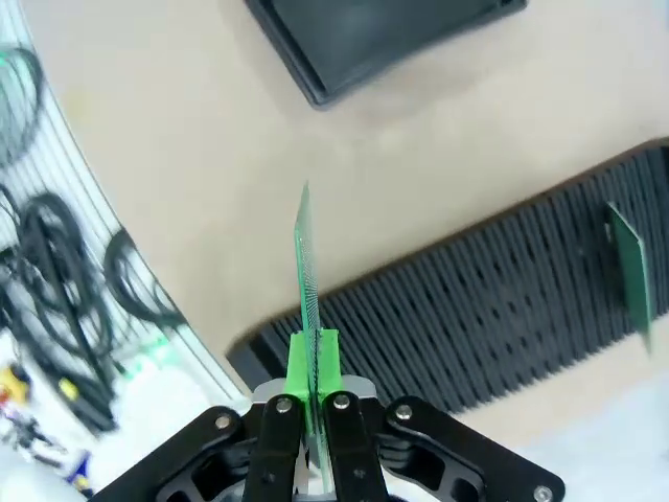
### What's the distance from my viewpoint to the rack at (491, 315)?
The rack at (491, 315) sits about 31.8 centimeters away.

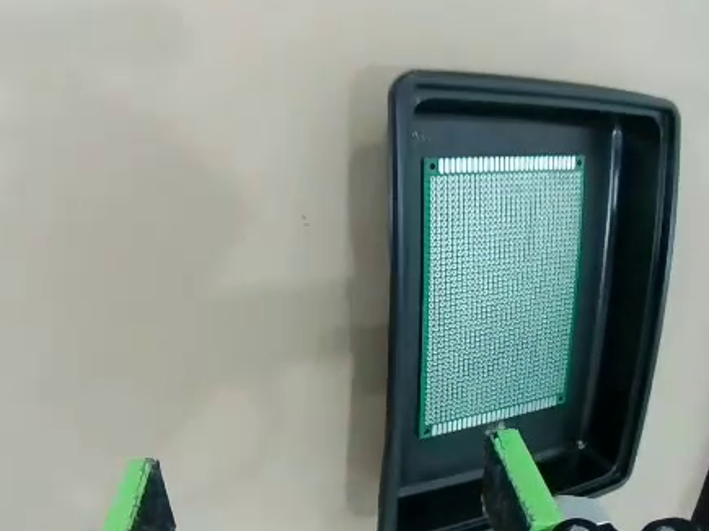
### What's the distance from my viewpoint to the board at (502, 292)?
The board at (502, 292) sits about 24.0 centimeters away.

